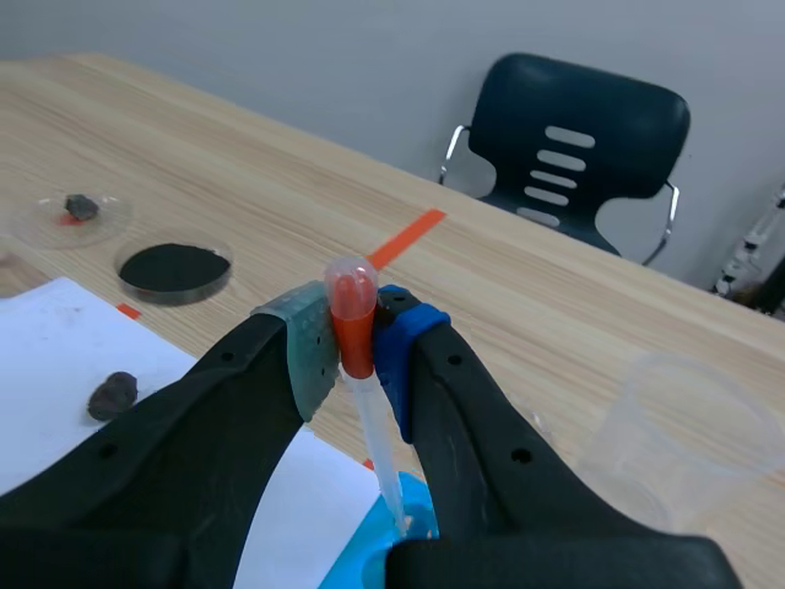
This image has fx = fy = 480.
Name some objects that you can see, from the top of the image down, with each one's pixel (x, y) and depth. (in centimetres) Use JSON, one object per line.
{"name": "dark green chair", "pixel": [562, 141], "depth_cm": 109.1}
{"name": "dark gray rock", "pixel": [80, 206], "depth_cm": 42.0}
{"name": "clear petri dish", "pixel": [45, 222], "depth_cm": 41.4}
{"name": "petri dish with black powder", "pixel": [166, 266], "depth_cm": 39.4}
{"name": "white paper sheet", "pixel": [59, 340], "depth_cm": 31.8}
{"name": "blue plastic object", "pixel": [390, 345], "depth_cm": 10.2}
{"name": "dark gray rock", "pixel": [117, 394], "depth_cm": 27.6}
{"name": "clear plastic cup", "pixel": [681, 439], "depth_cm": 27.6}

